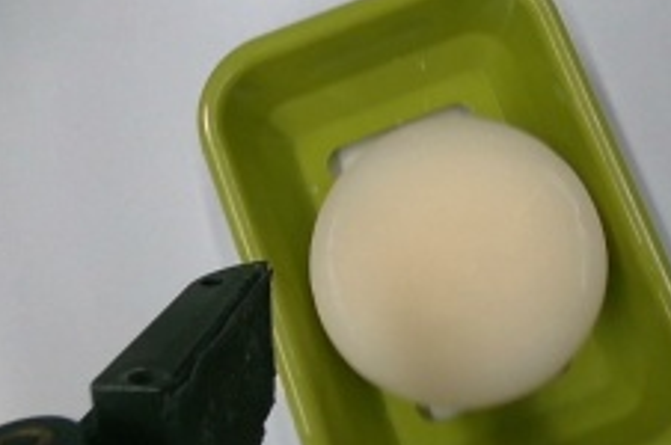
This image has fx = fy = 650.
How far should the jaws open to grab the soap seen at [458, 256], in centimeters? 6.5cm
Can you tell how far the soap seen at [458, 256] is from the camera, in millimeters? 138mm
